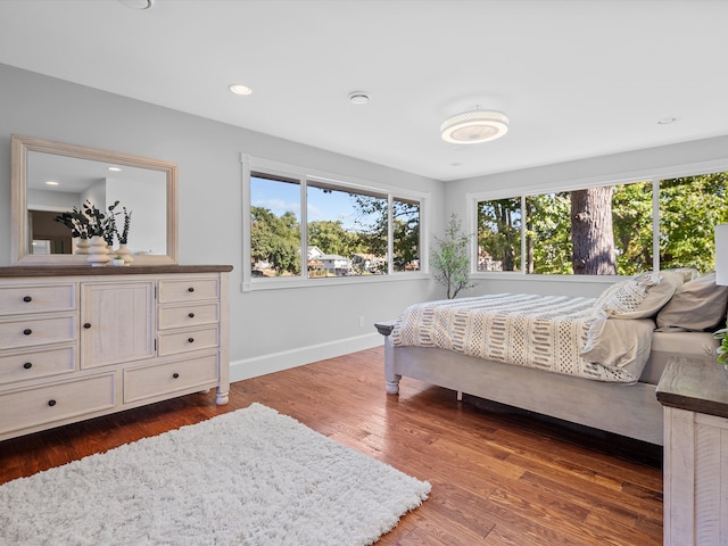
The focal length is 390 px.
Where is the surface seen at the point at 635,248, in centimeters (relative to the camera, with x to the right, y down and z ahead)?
(313, -28, 451)

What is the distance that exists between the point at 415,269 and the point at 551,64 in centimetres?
353

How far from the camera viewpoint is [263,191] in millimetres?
3891

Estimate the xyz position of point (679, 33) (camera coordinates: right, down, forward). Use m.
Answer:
(1.73, -1.31, 2.15)

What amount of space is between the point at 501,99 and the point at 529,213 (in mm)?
2656

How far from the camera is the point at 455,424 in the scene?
2.61 m

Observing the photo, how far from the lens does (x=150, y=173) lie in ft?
10.1

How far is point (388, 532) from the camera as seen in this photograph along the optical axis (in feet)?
5.20

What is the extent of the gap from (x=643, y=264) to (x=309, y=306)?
12.5ft

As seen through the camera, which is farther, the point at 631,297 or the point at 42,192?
the point at 42,192

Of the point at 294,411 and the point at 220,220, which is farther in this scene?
the point at 220,220

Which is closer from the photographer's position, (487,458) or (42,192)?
(487,458)

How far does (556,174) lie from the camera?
4977mm

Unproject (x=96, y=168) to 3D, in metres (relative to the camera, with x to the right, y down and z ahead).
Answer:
(-1.92, -0.75, 2.81)

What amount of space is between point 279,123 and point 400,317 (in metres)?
2.04

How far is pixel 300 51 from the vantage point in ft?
7.68

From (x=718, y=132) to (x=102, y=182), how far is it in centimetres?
544

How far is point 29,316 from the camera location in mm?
2160

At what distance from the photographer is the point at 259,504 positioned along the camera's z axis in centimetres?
174

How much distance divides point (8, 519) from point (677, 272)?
3.64 meters

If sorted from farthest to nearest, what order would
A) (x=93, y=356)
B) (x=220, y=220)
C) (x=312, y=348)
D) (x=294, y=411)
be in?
(x=312, y=348) → (x=220, y=220) → (x=294, y=411) → (x=93, y=356)

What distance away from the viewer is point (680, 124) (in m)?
3.54

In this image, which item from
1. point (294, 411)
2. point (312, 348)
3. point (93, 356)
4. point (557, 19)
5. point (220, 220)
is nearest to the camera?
point (557, 19)
